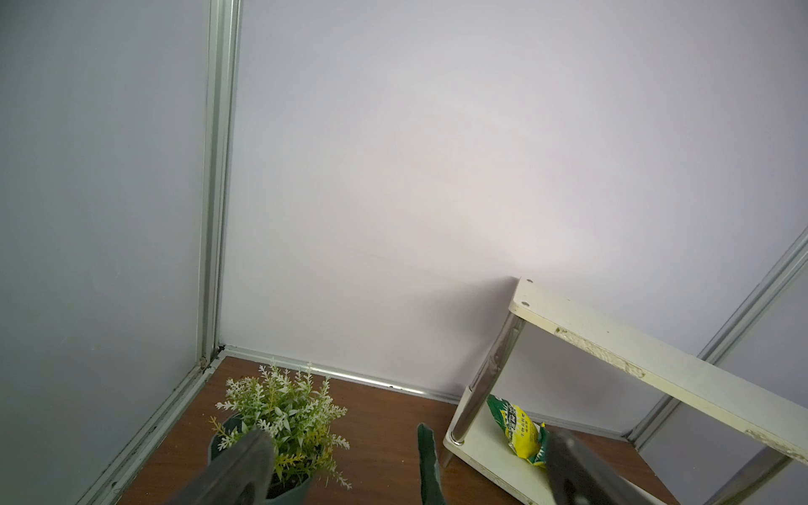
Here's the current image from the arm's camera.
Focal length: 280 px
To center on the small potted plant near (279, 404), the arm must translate left.
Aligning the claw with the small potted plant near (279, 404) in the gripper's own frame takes 15.3 cm left and 20.3 cm down.
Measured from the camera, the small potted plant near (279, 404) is 34.7 cm away.
